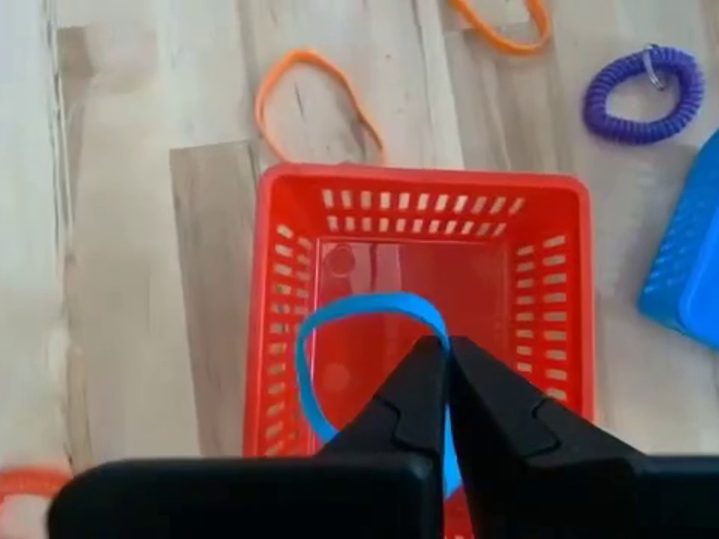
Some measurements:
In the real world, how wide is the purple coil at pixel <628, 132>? 4.4 cm
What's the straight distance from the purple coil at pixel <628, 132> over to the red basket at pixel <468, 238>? 9.3 cm
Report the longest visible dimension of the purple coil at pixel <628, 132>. 6.2 cm
